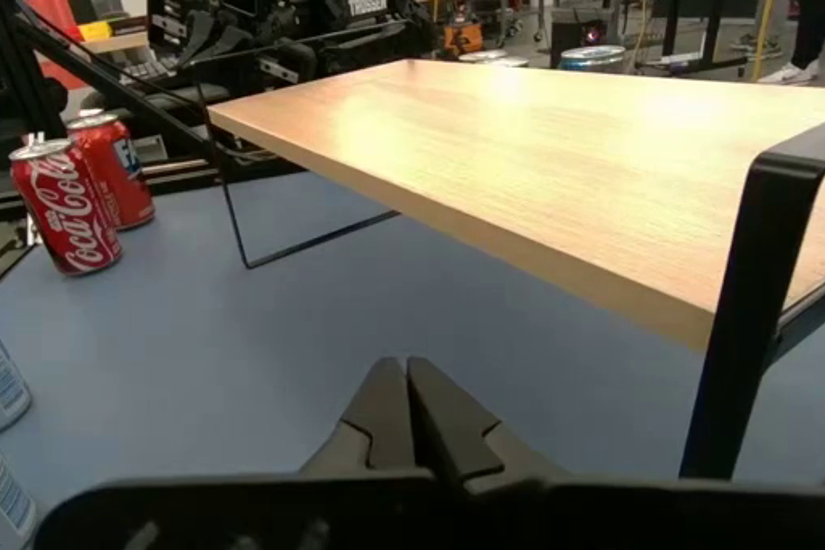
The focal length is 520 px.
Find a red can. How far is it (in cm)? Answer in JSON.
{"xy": [52, 176], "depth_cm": 48.9}
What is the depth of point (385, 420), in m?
0.075
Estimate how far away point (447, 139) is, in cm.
24.1
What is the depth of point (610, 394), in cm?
31.1
